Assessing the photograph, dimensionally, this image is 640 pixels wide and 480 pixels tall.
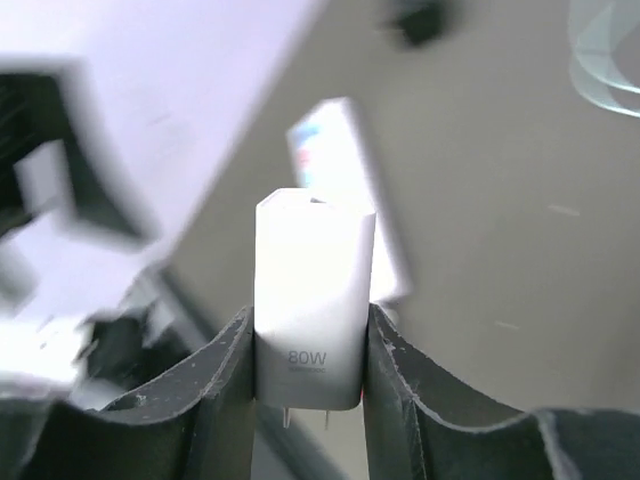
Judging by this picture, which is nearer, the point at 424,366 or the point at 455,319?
the point at 424,366

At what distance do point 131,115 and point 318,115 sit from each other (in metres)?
0.367

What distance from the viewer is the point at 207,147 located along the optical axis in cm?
86.9

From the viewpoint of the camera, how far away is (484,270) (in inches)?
15.40

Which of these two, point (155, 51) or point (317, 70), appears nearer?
point (317, 70)

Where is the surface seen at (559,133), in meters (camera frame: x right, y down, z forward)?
(0.213, -0.094, 0.394)

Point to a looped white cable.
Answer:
(594,51)

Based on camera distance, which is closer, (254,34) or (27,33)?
(27,33)

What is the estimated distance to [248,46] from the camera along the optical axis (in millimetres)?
850

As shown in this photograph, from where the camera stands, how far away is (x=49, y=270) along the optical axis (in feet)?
2.543

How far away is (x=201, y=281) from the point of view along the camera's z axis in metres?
0.706

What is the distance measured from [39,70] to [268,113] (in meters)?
0.524

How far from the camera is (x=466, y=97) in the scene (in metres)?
0.485

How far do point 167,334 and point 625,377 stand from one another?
597 mm

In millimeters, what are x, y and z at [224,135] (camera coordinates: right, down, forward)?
(-187, -204, 880)

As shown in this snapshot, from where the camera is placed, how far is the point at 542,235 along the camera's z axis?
36.9 centimetres

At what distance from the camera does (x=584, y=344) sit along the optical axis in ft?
1.036

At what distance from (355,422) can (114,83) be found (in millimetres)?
657
